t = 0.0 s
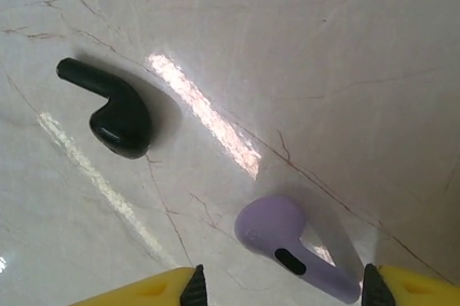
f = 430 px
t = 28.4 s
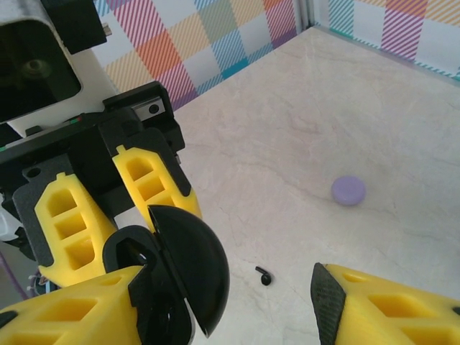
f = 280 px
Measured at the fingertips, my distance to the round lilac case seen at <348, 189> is 15.4 inches.
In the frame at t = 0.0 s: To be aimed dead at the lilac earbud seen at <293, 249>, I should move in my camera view up.
